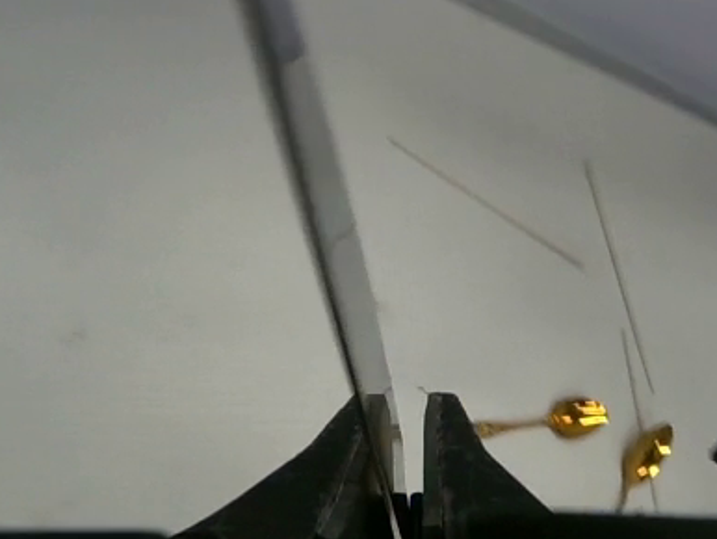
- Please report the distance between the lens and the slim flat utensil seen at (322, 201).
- 48 centimetres
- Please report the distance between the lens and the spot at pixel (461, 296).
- 54 centimetres
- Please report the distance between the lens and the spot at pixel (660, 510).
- 65 centimetres
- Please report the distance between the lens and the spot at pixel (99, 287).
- 38 centimetres
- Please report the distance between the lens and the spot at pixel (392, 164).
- 52 centimetres
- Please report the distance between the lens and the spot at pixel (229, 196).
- 44 centimetres
